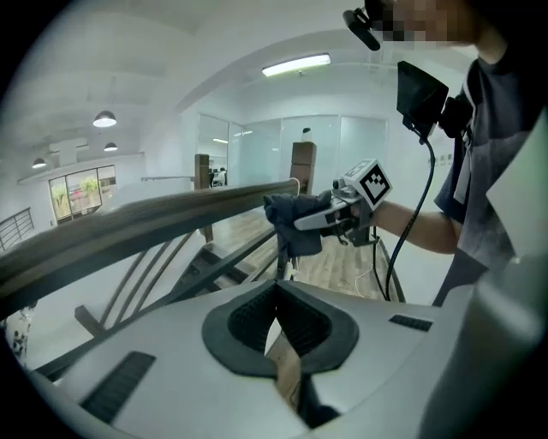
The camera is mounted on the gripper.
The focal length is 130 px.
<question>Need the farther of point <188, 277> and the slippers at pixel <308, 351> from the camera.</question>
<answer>Not visible.</answer>
<question>Compared with point <219, 138>, is the handrail at pixel <172, 213> farther from the camera?</question>
<answer>No.</answer>
<question>Is point <269, 177> farther from the camera than point <338, 161>, or is it the other way around?</question>
<answer>Point <269, 177>.</answer>
<question>Report the point-to-point distance between the cloth at pixel <291, 221> and point <311, 215>. A rough figure will do. Say it as you would aloud.</question>
<answer>Four centimetres.</answer>
<question>From where this photo was taken, how far away is point <257, 177>? A rough figure will do. Say it as you would aloud.</question>
<answer>Three hundred seventeen centimetres.</answer>
